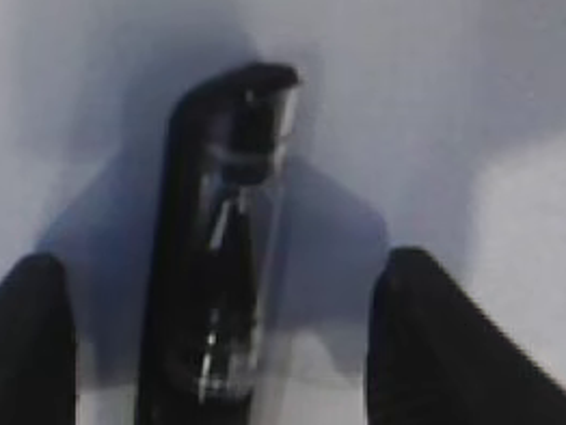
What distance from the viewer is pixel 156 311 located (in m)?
0.118

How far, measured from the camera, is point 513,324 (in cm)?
12.8

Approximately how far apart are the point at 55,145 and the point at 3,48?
1.2 cm

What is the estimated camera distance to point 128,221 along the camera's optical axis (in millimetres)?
118

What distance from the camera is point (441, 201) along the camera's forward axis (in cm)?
12.0

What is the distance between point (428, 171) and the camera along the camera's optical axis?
0.118 metres

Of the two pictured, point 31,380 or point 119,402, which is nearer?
point 31,380

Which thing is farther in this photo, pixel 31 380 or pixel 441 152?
pixel 441 152

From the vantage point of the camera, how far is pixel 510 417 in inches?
3.45

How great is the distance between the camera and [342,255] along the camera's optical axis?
0.122 meters

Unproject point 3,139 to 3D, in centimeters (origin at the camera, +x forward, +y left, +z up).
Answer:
(11.3, 3.0, 0.8)

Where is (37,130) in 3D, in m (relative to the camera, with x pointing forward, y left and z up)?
(0.113, 0.026, 0.009)

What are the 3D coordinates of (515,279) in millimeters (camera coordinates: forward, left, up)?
(125, -26, -7)

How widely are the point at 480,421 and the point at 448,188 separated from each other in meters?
0.038

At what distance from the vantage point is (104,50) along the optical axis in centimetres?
11.0

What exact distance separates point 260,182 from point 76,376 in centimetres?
3.0

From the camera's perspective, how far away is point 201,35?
110 mm

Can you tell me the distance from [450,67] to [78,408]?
0.193ft

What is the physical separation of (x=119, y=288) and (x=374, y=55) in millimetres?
39

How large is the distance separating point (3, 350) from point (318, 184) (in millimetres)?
40
